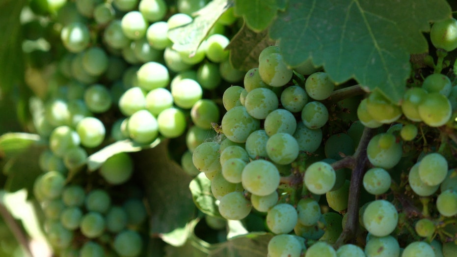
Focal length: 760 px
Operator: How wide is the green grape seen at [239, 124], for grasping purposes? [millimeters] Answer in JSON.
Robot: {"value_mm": 14}
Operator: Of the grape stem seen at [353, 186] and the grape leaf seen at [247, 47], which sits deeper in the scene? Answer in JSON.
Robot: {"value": "grape leaf"}
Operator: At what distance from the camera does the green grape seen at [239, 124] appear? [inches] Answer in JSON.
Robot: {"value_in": 10.8}
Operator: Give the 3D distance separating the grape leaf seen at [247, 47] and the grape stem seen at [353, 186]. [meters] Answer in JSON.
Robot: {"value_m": 0.094}
